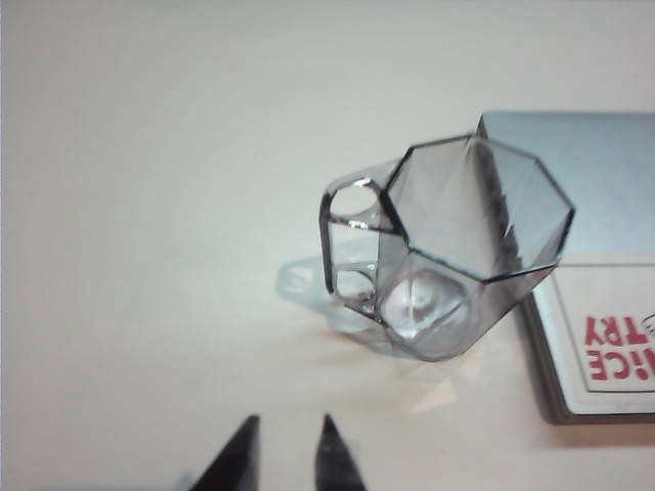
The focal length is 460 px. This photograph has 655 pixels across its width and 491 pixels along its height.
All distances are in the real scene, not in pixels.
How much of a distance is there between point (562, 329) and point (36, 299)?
0.998 ft

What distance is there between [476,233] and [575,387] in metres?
0.11

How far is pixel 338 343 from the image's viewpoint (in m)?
0.27

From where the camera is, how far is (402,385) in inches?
10.13

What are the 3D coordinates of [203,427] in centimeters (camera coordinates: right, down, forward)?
(-6.9, 9.3, 24.1)

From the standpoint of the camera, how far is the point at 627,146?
0.34 meters

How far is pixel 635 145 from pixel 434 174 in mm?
207

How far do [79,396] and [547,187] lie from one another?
25.8 centimetres

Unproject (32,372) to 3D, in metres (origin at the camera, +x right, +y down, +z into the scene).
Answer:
(-0.165, 0.069, 0.253)

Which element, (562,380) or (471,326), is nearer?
(471,326)

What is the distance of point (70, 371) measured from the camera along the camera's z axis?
0.834ft

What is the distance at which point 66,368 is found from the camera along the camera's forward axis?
0.838ft

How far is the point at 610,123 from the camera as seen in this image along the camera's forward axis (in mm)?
355

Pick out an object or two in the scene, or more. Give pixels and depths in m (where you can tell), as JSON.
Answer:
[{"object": "water cup", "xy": [450, 251]}, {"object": "laptop", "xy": [604, 174], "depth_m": 0.326}]

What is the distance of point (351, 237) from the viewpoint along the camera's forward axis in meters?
0.31

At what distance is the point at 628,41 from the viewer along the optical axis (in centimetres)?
45.7

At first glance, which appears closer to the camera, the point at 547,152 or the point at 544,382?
the point at 544,382

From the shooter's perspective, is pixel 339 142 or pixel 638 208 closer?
pixel 638 208
